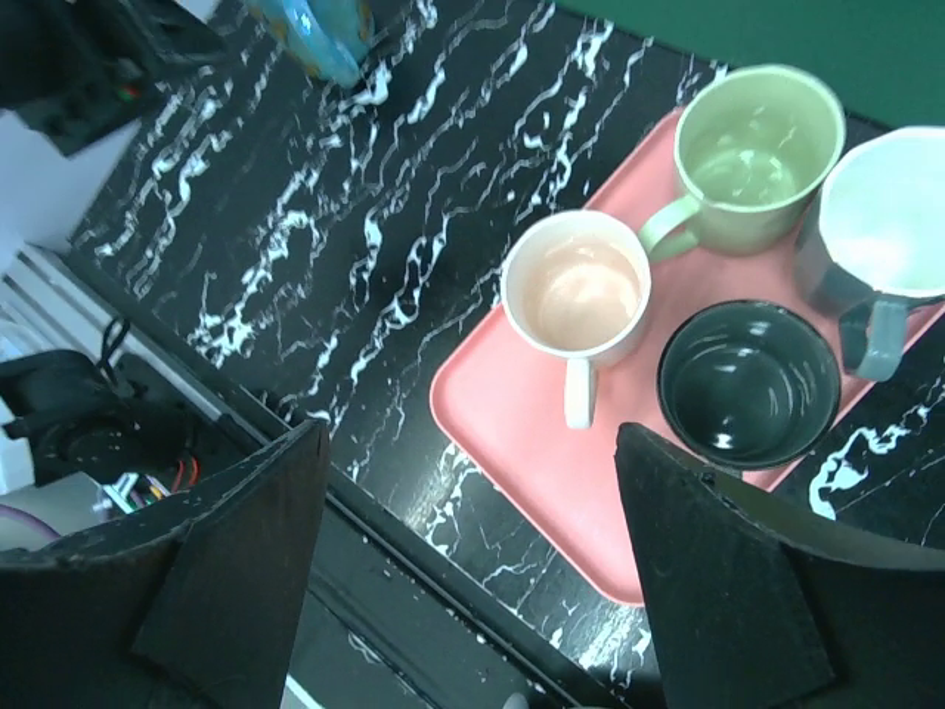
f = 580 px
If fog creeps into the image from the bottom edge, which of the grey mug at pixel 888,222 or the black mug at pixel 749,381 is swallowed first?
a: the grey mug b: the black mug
b
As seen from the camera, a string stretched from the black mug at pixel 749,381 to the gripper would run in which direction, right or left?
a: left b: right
a
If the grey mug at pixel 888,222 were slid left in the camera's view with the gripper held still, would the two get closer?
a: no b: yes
b
